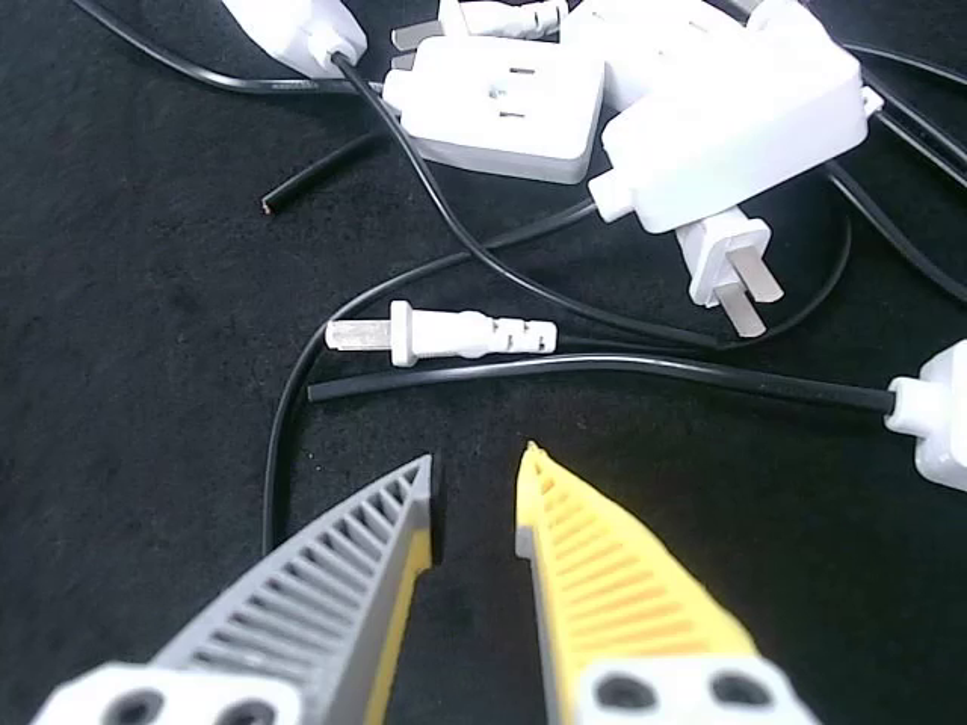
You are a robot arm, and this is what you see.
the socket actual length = 0.056 m
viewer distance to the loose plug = 0.162 m
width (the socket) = 0.034 m
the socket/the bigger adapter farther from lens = the socket
